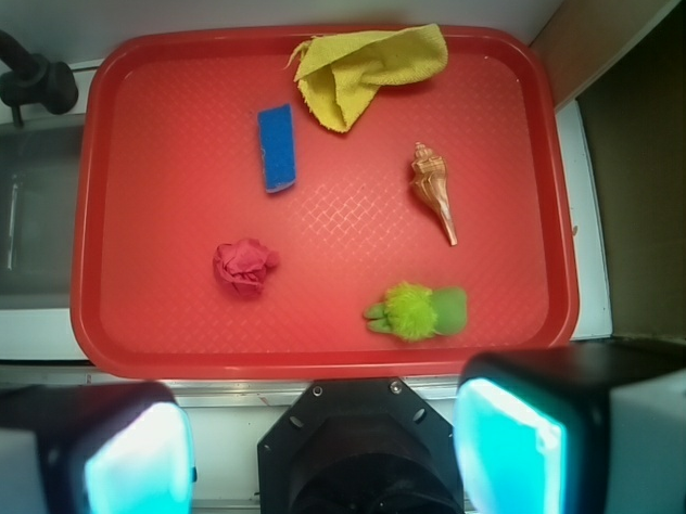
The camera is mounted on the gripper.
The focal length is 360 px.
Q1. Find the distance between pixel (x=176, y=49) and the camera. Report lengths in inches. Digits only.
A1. 11.8

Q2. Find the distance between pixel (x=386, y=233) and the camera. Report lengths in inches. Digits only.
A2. 11.7

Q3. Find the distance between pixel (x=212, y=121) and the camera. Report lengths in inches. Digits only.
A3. 11.9

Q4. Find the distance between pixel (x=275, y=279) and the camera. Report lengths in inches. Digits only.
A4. 11.4

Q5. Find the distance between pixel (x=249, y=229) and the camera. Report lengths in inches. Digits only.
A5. 11.5

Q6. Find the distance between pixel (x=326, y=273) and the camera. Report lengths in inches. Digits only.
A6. 11.4

